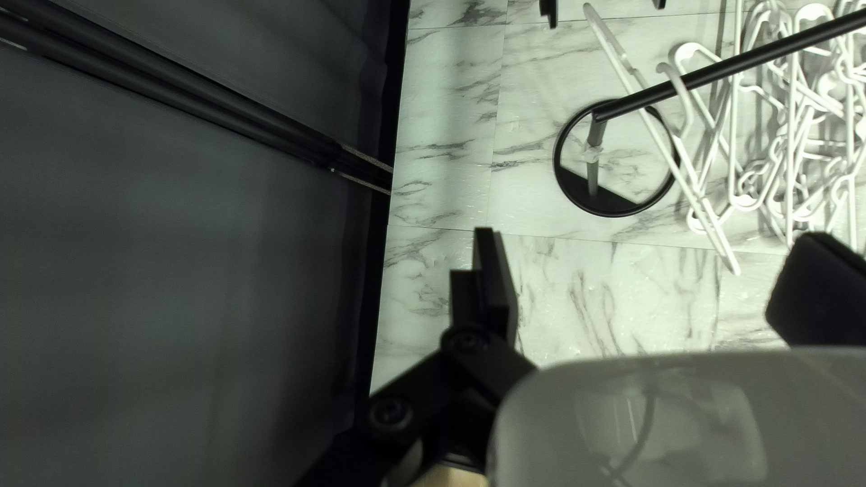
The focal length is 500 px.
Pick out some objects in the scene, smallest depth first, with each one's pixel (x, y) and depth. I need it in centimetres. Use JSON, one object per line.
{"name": "black curtain", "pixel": [180, 293], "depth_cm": 55.1}
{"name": "black round-base stand", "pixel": [586, 193], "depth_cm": 68.0}

